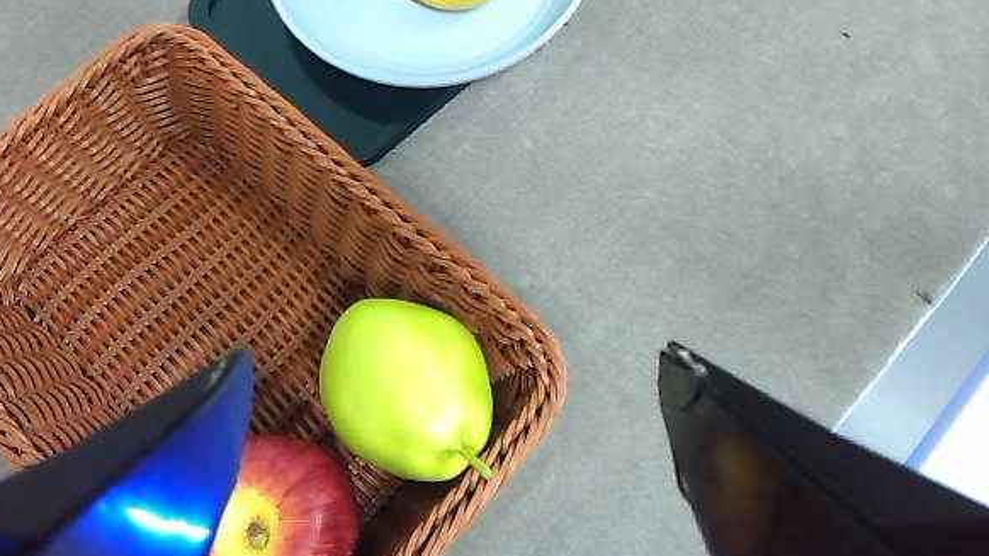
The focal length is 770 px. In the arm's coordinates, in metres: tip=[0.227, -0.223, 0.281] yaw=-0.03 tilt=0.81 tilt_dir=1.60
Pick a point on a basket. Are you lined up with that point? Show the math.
Basket: pixel (163, 221)
Going straight down, the gripper lands at: (495, 526)
Gap right in the image ≈ -0.180 m
Gap up in the image ≈ 0.157 m
Image right, in the arm's axes = (cos(yaw), sin(yaw)) = (cos(-0.03), sin(-0.03)) = (1.000, -0.030)
Image up, in the arm's axes = (-sin(yaw), cos(yaw)) = (0.030, 1.000)
Move = gap right × image right + gap up × image up = -0.180 × (1.000, -0.030) + 0.157 × (0.030, 1.000) = (-0.175, 0.162) m
Target = tip + move = (0.227, -0.223) + (-0.175, 0.162) = (0.052, -0.061) m
Length of the move = √((-0.175)² + 0.162²) = 0.238 m
Lined up (within 0.02 m)? 0.238 ≥ 0.02, so no
